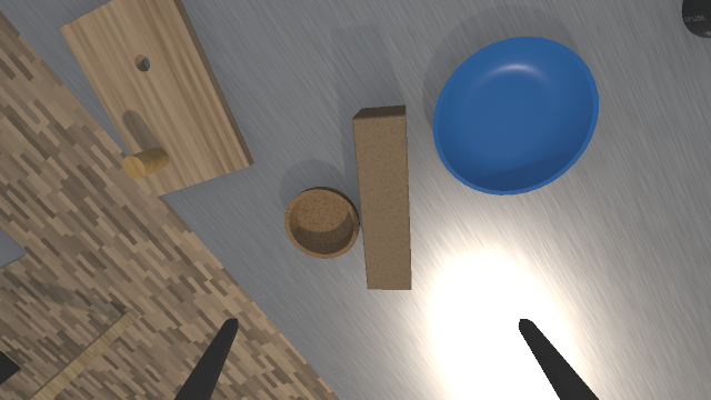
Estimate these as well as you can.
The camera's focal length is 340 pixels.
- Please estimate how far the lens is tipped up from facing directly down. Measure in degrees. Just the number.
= 23
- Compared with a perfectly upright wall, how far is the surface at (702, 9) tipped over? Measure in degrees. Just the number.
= 4
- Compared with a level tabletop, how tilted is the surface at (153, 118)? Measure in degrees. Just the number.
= 0
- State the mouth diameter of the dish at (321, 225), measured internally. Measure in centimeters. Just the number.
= 4.8
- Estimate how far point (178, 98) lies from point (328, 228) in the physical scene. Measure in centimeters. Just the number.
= 14.1
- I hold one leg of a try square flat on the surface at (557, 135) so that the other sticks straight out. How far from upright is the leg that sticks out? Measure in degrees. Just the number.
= 31
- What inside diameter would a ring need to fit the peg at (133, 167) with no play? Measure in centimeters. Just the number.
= 1.7
